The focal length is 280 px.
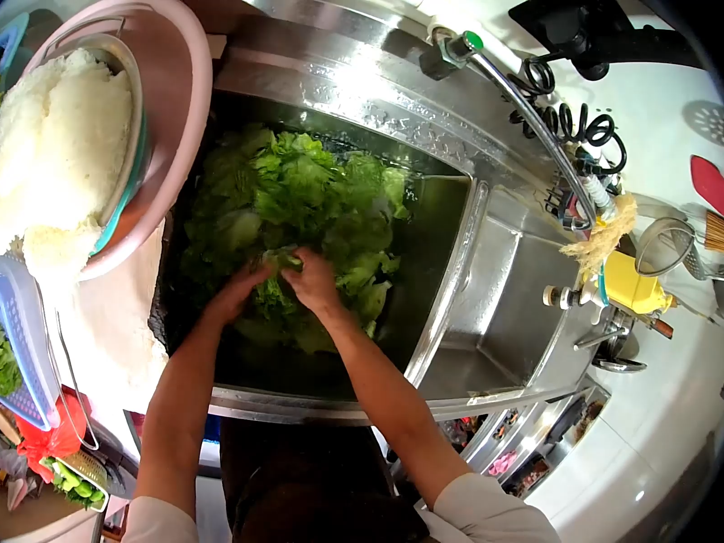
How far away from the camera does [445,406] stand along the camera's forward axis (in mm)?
588

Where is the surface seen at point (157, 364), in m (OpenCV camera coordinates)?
(-0.326, 0.152, 0.340)

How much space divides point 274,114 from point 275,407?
0.543 meters

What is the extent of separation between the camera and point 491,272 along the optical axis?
0.878 meters

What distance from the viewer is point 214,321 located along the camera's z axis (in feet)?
1.330

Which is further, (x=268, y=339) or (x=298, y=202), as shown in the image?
(x=268, y=339)

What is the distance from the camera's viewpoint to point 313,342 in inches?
23.89

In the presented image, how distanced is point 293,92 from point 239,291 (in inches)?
13.07

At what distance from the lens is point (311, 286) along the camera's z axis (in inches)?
18.23

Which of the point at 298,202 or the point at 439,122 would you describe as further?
the point at 298,202

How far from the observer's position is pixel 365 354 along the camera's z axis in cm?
42.0

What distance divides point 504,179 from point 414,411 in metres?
0.421

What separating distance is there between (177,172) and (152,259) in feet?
0.572

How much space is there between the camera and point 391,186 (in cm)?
58.7

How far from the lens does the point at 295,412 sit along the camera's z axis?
1.474 feet

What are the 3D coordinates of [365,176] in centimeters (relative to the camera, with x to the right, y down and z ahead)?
(0.9, -18.9, 53.5)

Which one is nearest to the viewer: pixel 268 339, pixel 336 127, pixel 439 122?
pixel 439 122

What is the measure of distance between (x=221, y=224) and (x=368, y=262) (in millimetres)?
314

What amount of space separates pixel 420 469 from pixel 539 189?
0.538m

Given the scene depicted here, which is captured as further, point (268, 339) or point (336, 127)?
point (268, 339)

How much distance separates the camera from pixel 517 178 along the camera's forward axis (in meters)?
0.451

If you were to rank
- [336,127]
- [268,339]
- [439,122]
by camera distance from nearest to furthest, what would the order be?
[439,122] < [336,127] < [268,339]

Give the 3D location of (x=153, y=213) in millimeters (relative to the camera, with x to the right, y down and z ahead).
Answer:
(-176, -51, 185)
